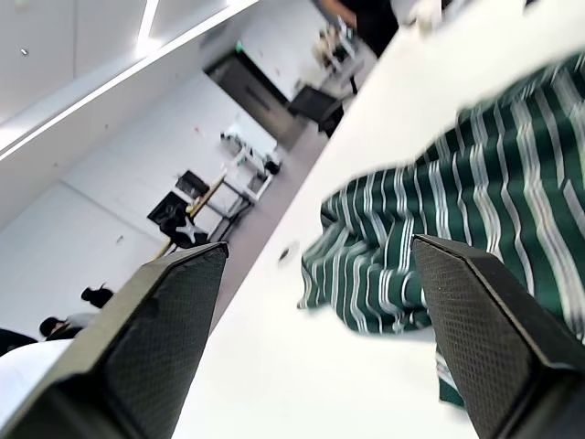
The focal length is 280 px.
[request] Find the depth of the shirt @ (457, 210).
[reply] 0.267 m
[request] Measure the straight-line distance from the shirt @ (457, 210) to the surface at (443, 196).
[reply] 0.030 m
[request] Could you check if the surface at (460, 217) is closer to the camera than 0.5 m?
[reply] Yes
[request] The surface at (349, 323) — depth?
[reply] 0.282 m
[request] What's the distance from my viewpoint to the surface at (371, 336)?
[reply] 0.257 m
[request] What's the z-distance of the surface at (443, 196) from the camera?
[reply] 0.292 m
